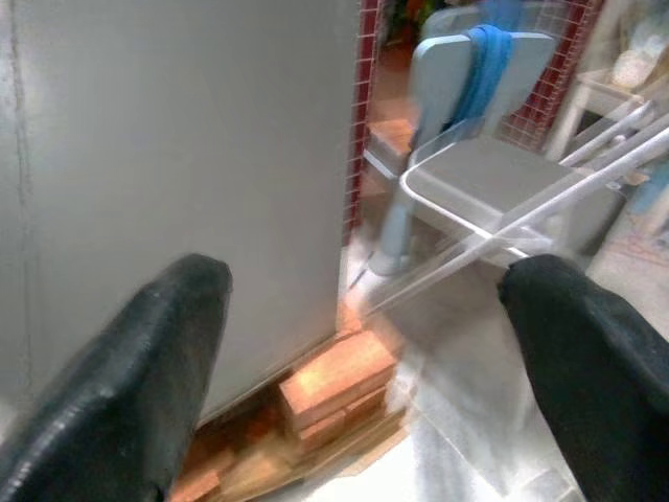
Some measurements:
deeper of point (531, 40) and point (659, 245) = Point (659, 245).
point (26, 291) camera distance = 36.4 cm.
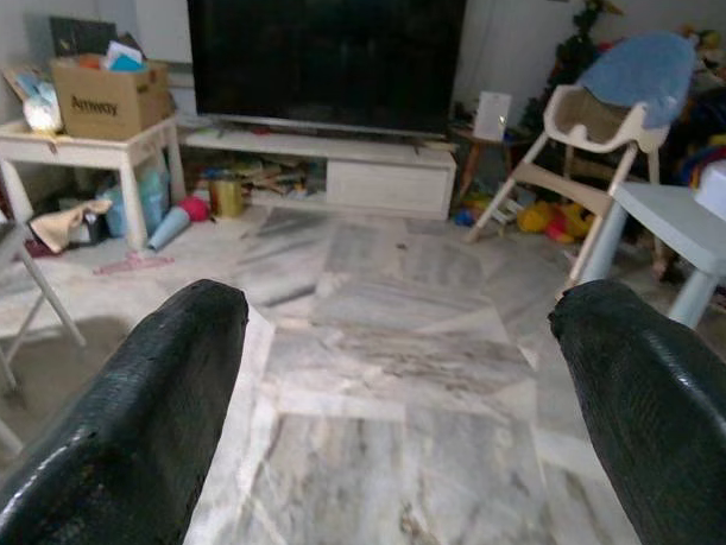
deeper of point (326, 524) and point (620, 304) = Point (326, 524).
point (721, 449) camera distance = 5.9 cm.
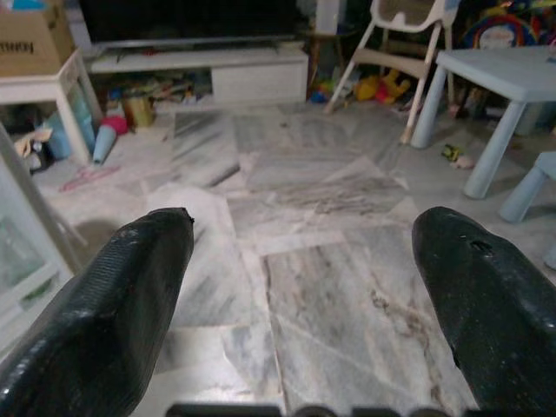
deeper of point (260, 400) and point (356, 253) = Point (356, 253).
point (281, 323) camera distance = 99.5 cm.
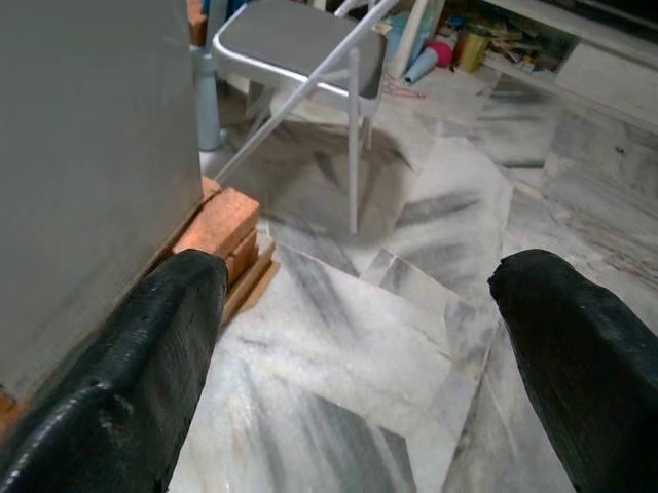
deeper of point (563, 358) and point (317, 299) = Point (317, 299).
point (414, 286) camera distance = 108.3 cm.
